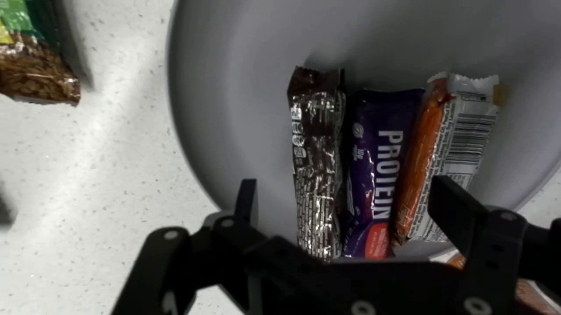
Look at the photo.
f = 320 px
* **the spot at 91,82 camera distance:** 0.196 m.
* **the spot at 409,176 z distance from camera:** 0.188 m.
* **the spot at 128,38 camera distance:** 0.188 m.
